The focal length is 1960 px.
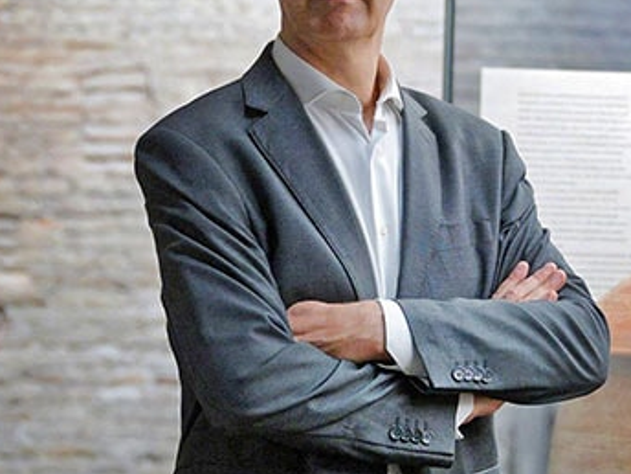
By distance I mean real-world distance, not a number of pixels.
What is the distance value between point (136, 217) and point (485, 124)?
4304 mm

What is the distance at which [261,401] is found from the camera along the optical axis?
84.4 inches

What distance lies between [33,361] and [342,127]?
448 centimetres

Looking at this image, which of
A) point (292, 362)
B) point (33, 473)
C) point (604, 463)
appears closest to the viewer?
point (292, 362)

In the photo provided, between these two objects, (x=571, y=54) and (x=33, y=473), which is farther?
(x=33, y=473)

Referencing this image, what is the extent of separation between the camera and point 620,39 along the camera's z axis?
3302mm

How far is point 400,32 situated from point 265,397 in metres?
4.55

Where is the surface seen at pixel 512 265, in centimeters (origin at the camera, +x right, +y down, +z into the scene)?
(25, 4, 244)

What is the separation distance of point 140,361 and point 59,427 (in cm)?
36

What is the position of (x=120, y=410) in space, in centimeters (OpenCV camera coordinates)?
(-66, 59, 667)

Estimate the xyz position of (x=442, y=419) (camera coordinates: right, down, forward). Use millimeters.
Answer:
(146, 209, 2244)

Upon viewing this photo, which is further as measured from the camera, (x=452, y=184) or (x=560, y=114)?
(x=560, y=114)

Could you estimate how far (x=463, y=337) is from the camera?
2247mm

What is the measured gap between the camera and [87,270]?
6690mm

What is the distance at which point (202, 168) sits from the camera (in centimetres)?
224

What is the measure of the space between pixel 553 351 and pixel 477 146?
11.3 inches

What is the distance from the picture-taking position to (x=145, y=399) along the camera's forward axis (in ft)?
21.9

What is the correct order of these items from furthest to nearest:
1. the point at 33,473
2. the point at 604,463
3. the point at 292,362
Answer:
the point at 33,473
the point at 604,463
the point at 292,362

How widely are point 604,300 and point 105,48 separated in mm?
3702

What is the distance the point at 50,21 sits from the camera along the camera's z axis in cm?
672

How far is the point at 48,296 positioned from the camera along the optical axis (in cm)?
670

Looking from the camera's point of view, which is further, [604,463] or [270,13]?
[270,13]

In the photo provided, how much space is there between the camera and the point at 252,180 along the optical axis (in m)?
2.28
